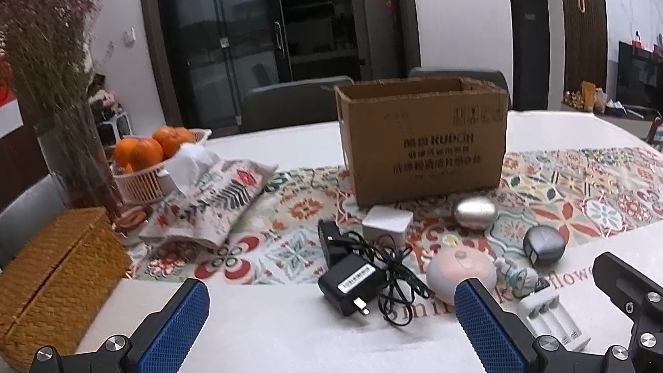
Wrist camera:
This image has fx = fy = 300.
Input: Is it accurate to tell a viewer of this photo that the tissue pouch seen at (204,215) sits on the left side of the black power adapter seen at (352,281)?
Output: yes
Input: Copying the photo's arrangement of the black power adapter seen at (352,281) and the tissue pouch seen at (204,215) onto a shelf, which side would the black power adapter seen at (352,281) occupy, right or left?
Output: right
